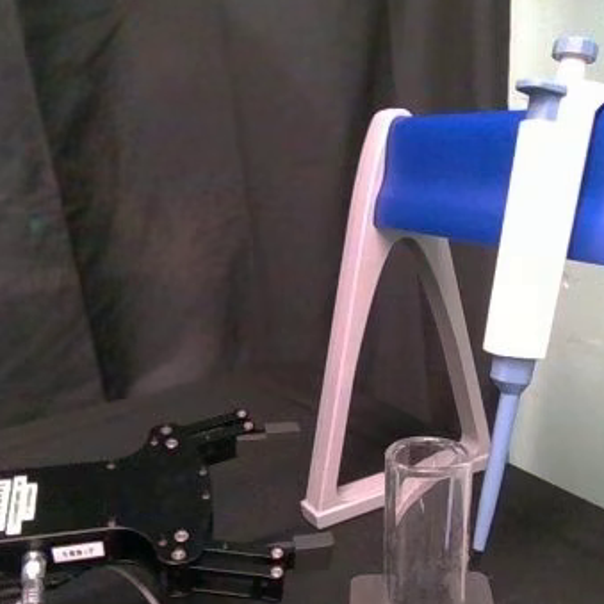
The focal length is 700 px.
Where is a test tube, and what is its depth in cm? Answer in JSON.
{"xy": [428, 469], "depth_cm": 13.5}
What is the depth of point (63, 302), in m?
0.693
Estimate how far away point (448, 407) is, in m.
0.893
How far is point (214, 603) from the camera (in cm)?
42.5
